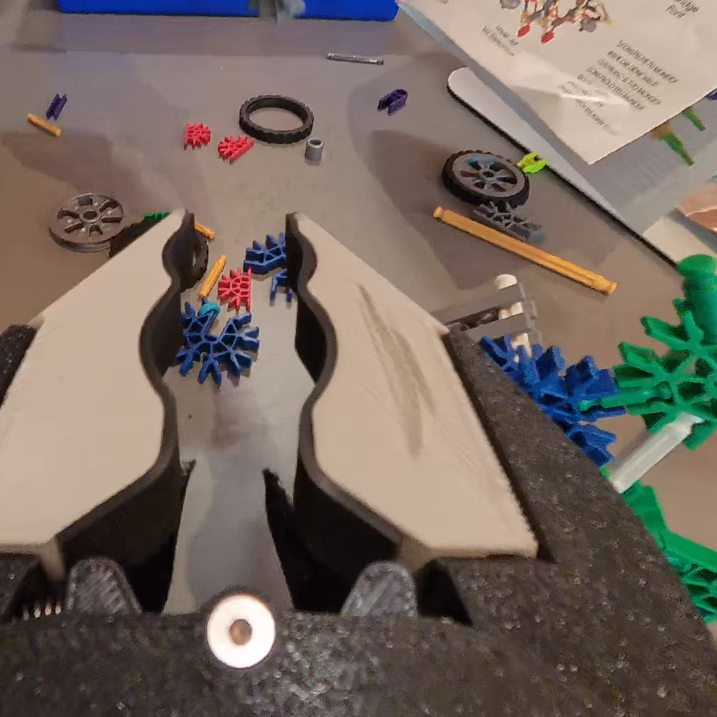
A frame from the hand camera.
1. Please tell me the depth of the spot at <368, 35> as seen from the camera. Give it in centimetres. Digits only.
40.6
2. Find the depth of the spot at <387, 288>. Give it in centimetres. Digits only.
10.8
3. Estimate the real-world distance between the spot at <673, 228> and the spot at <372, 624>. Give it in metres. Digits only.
0.314
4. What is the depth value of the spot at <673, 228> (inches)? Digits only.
12.4
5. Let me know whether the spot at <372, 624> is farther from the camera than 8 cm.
Nope
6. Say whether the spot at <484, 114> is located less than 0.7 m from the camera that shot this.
Yep
